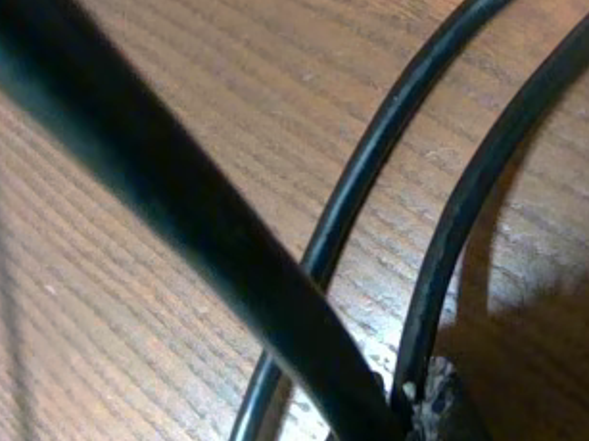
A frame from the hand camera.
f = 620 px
Guess how far the spot at pixel column 233, row 424 is from the lens. Measure in inches. 4.7
Of the spot at pixel column 371, row 261 and the spot at pixel column 210, row 165, which one is farther from the camera? spot at pixel column 371, row 261
Camera distance of the spot at pixel column 409, row 290? Measure in inches. 3.9
What's the straight distance from the spot at pixel column 233, row 424 over to the spot at pixel column 371, row 261? Measure in inches. 1.6
What distance separates the spot at pixel column 313, row 269 from the camera? Measure in inches. 4.2
What's the camera depth reading for the spot at pixel column 319, row 46? Measure in inches. 4.3
